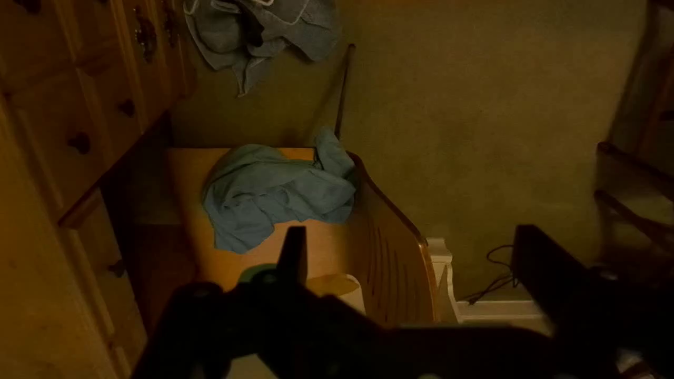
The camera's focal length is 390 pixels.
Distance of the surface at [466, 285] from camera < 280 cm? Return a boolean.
True

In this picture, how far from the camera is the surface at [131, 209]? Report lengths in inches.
The surface at [131, 209] sits about 54 in away.

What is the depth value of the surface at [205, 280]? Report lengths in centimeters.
103 cm.

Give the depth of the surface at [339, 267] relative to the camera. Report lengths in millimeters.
It's roughly 1012 mm from the lens.

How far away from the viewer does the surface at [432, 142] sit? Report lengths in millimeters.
I'd estimate 1264 mm.

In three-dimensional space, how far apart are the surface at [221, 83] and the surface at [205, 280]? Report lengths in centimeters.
I'd say 57 cm.

